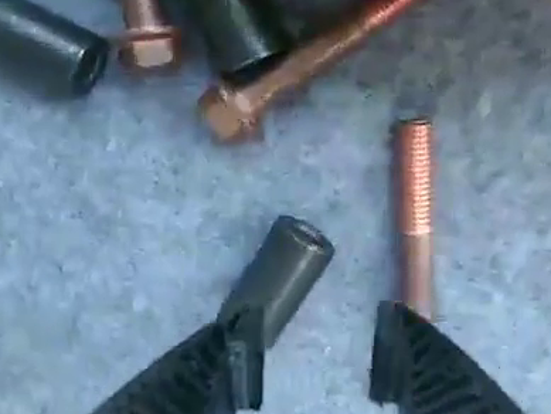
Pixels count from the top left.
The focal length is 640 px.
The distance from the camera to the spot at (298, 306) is 174 mm.
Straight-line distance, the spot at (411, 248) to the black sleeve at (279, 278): 35 mm.
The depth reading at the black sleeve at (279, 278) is 168 mm.
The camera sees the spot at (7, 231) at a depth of 190 mm.
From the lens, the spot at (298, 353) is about 186 mm away.
